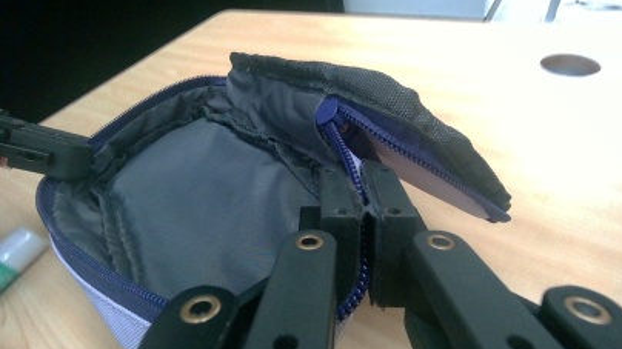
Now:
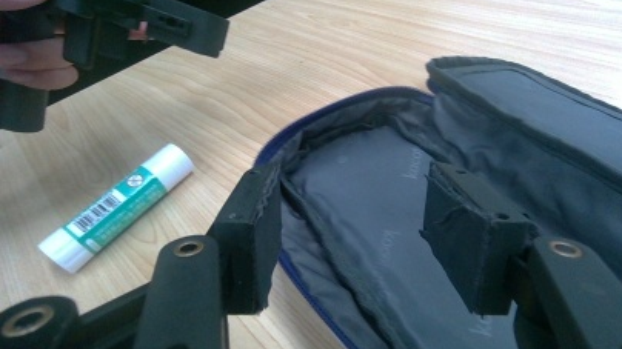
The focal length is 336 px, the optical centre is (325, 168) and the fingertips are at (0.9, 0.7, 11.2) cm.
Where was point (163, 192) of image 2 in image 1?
[13, 275]
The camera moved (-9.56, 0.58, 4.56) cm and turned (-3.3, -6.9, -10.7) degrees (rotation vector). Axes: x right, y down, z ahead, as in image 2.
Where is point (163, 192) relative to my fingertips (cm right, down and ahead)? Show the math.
Same point in image 1: (13, 275)
Lens distortion: small
Corrected for the turn = (13, 275) rotated by (3.3, 6.9, 10.7) degrees = (73, 195)
Parallax in x = 73 - 163 = -90 px
Pixels from centre = 73 - 325 = -252 px
Depth = (focal length × move right - pixels from centre × move ahead) / parallax = (336 × (-9.56) - (-252) × 4.56) / (-90) = (-3212.16 - (-1149.12)) / (-90) = -2063.04 / (-90) = 22.9 cm
Right of the camera = (x - centre x) × depth / focal length = (163 - 325) × 22.9 / 336 = -11.0 cm
Down from the camera = (y - centre y) × depth / focal length = (192 - 168) × 22.9 / 336 = 1.6 cm
Offset = (right, down, depth) - fingertips = (-11.0, 1.6, 22.9) - (0.9, 0.7, 11.2) = (-11.9, 0.9, 11.7) cm
Between the fingers? no
